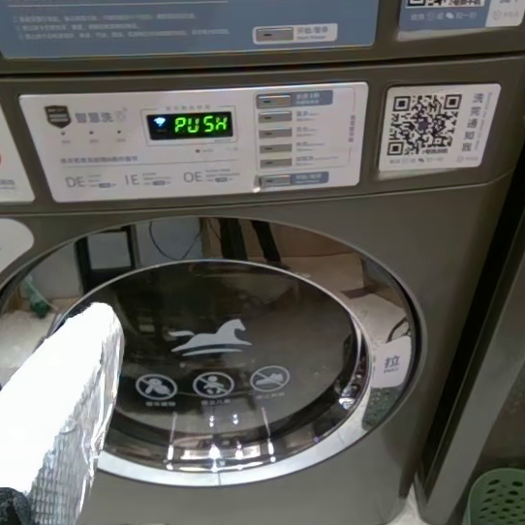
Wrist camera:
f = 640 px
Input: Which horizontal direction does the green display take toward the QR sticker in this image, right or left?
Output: right
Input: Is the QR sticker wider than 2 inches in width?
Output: Yes.
